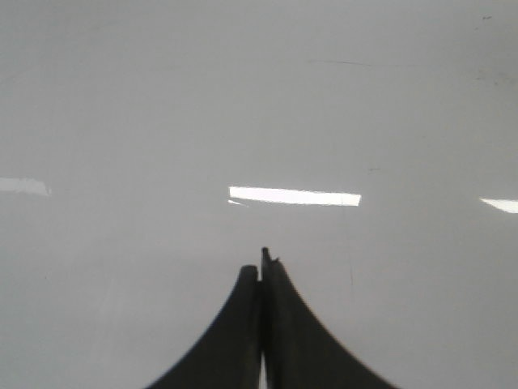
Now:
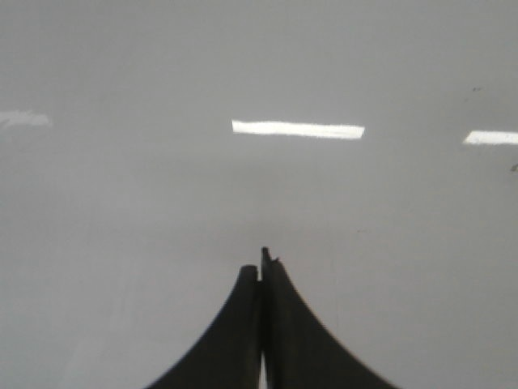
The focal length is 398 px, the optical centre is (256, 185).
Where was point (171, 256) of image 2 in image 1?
[162, 194]
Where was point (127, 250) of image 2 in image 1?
[111, 186]
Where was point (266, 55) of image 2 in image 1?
out of view
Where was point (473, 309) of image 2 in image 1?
[513, 255]
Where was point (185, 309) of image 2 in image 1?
[175, 256]
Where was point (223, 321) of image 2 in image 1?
on the gripper
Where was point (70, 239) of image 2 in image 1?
[47, 174]
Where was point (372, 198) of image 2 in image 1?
[388, 129]
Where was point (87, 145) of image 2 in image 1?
[76, 73]
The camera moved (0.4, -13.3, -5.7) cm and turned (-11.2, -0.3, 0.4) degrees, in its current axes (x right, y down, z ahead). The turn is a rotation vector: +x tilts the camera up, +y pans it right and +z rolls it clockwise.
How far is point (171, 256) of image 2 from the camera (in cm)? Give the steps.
Same point in image 1: (162, 194)
Lens distortion: small
Without the rotation = (162, 194) rotated by (11.2, 0.3, -0.4) degrees = (163, 116)
Disparity in y = 116 − 256 = -140 px
Pixels from centre = 116 − 185 = -69 px
Depth = (focal length × move down − pixels from centre × move ahead) / disparity = (398 × (-13.3) − (-69) × (-5.7)) / (-140) = (-5293.4 − 393.3) / (-140) = -5686.7 / (-140) = 40.6 cm
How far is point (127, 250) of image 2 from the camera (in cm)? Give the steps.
Same point in image 1: (111, 186)
Lens distortion: small
Without the rotation = (111, 186) rotated by (11.2, 0.3, -0.4) degrees = (110, 108)
Disparity in y = 108 − 250 = -142 px
Pixels from centre = 108 − 185 = -77 px
Depth = (focal length × move down − pixels from centre × move ahead) / disparity = (398 × (-13.3) − (-77) × (-5.7)) / (-142) = (-5293.4 − 438.9) / (-142) = -5732.3 / (-142) = 40.4 cm
